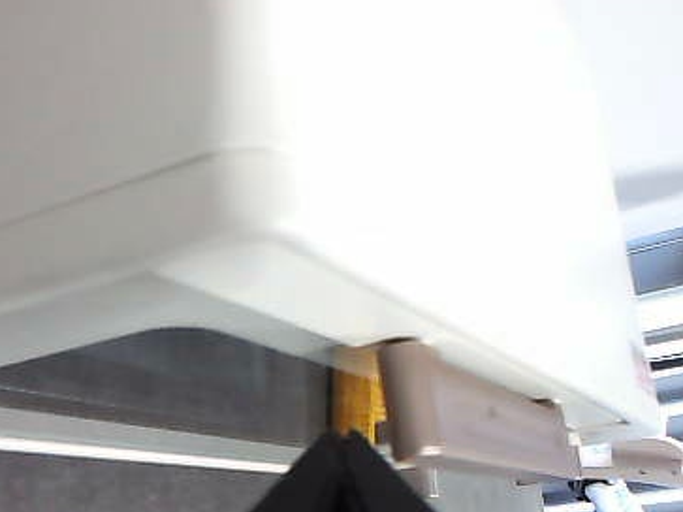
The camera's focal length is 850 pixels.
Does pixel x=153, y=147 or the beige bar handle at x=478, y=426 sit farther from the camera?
I think the beige bar handle at x=478, y=426.

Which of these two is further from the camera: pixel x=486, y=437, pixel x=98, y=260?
My answer is pixel x=486, y=437.

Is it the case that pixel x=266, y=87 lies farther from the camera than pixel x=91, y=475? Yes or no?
No

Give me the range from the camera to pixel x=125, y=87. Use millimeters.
Somewhere near 137 mm.

